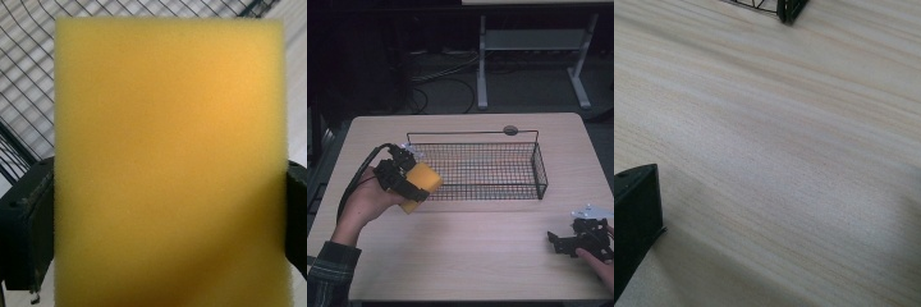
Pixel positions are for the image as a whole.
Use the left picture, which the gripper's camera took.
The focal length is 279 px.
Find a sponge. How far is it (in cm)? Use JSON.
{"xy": [169, 159], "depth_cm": 7.6}
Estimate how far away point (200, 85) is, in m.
0.076
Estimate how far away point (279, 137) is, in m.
0.079
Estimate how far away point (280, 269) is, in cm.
8.0
